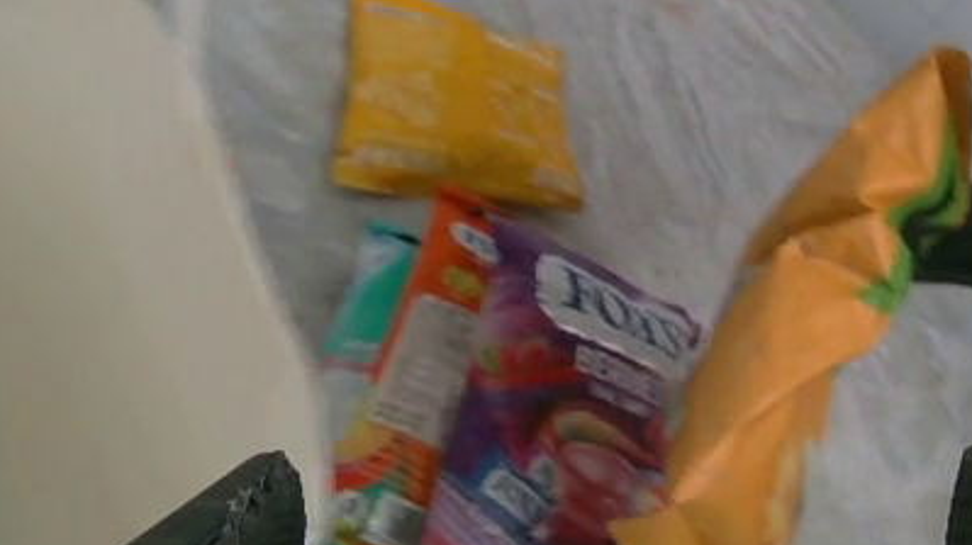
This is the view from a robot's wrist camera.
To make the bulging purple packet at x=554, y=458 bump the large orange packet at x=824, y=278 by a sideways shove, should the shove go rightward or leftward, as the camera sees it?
Rightward.
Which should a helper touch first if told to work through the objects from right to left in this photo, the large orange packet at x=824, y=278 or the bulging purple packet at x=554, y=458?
The large orange packet.
